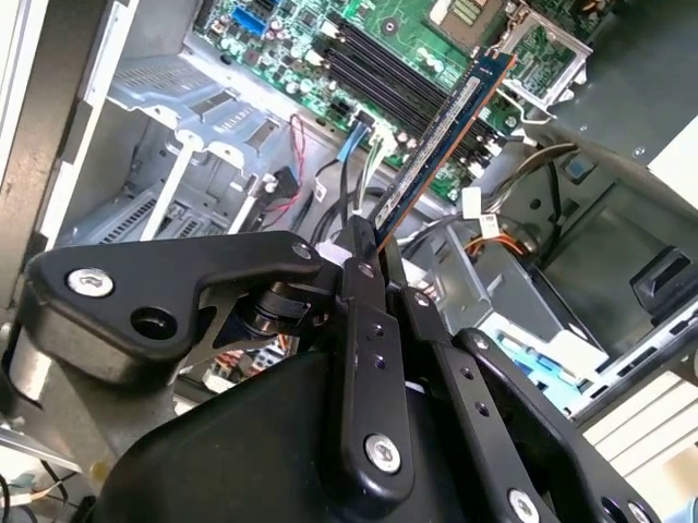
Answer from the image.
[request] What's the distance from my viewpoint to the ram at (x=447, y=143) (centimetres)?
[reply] 13.0
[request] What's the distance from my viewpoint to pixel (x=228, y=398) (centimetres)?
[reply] 6.8
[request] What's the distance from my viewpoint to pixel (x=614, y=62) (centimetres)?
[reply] 28.0
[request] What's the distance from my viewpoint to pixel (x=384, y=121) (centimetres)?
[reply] 33.6
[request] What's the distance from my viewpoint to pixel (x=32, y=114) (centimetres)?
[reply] 18.8
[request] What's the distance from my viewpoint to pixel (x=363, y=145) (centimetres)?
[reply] 33.1
